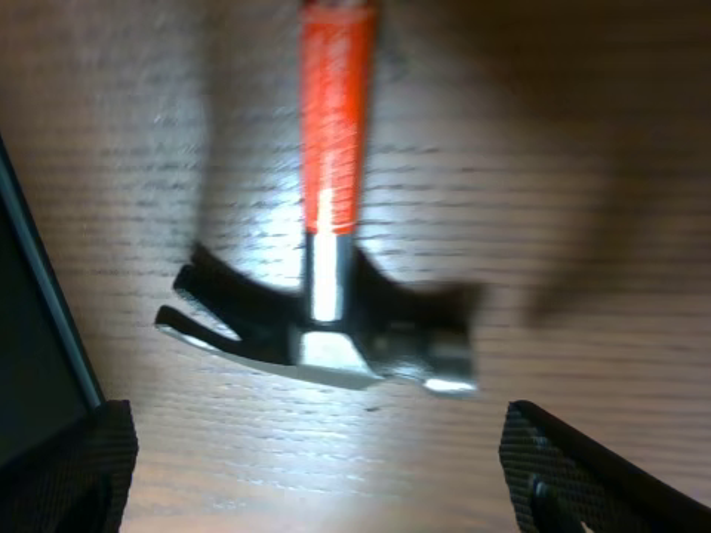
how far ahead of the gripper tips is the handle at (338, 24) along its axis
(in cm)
Roughly 0.6 cm.
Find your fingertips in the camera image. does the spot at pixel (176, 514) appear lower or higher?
Lower.
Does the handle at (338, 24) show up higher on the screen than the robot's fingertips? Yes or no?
Yes.
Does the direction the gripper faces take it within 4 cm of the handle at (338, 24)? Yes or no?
No
